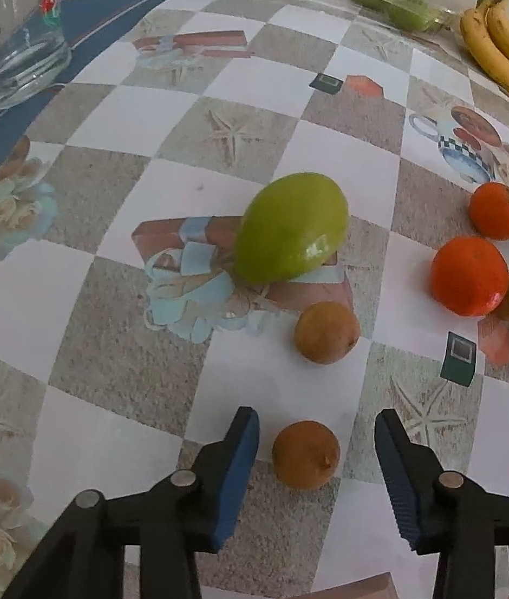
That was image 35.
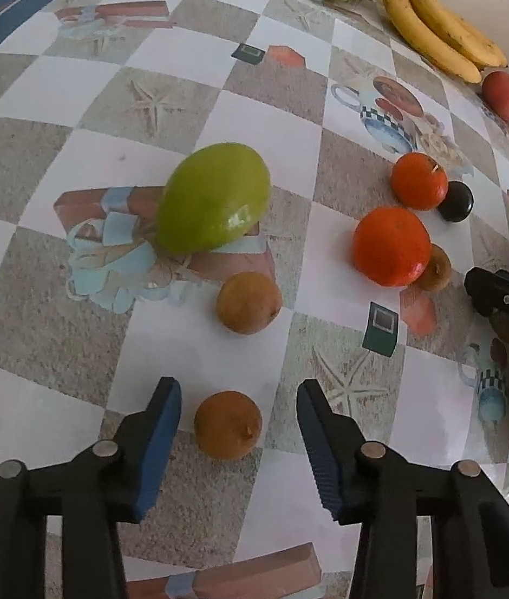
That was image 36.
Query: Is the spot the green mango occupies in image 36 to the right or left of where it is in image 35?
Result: Left
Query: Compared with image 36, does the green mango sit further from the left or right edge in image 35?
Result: Left
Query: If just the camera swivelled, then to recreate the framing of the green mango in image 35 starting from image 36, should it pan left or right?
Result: Left
